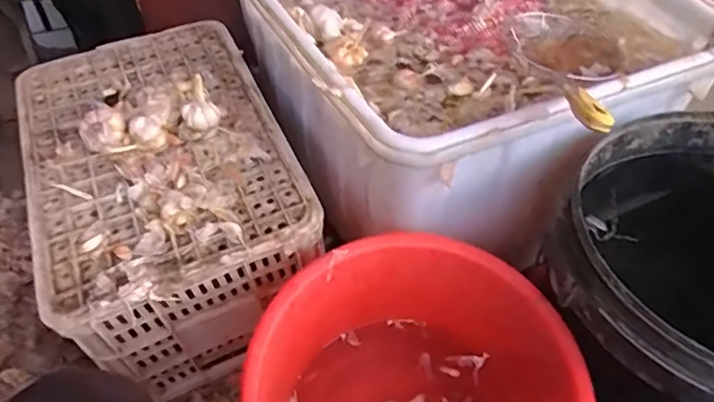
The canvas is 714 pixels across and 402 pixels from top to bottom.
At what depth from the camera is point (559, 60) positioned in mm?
772

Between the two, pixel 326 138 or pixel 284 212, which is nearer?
pixel 284 212

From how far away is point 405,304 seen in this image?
0.74 metres

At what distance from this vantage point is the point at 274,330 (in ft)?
1.90

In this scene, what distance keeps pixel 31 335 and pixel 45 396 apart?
572 millimetres

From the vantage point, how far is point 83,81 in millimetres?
862

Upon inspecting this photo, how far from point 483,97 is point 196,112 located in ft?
1.27

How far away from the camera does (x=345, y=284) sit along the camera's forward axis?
65.3cm

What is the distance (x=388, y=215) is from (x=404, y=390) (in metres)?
0.27

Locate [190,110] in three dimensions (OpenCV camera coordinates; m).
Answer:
(-0.232, -0.126, 0.748)

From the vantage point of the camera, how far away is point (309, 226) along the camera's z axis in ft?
2.22

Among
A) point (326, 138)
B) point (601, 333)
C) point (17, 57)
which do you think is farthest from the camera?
point (17, 57)

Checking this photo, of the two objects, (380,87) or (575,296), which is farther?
(380,87)

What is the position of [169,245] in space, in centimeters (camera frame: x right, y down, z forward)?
(-23.2, 5.5, 66.9)

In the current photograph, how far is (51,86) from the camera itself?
854 millimetres

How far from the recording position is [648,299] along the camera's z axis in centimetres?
77.7

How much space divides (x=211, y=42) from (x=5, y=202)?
1.764 feet

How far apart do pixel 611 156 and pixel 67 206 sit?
27.47 inches

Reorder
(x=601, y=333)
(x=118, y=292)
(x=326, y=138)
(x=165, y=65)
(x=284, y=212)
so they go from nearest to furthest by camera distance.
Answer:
(x=601, y=333), (x=118, y=292), (x=284, y=212), (x=326, y=138), (x=165, y=65)

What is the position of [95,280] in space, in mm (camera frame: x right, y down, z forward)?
(-301, 92, 621)

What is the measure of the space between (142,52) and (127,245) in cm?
37.9

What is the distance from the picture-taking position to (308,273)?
608 mm

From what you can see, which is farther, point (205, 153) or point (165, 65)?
point (165, 65)
